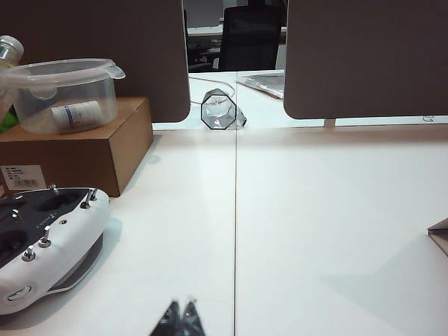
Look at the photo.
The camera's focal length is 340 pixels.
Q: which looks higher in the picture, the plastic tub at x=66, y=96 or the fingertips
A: The plastic tub at x=66, y=96 is higher in the picture.
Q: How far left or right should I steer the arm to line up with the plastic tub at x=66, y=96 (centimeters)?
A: It comes to 19.8 cm to the left.
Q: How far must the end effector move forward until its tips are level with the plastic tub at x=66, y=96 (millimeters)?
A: About 391 mm, forward only.
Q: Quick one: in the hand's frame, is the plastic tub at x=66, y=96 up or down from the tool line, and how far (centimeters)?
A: The gripper should go 4.5 cm down.
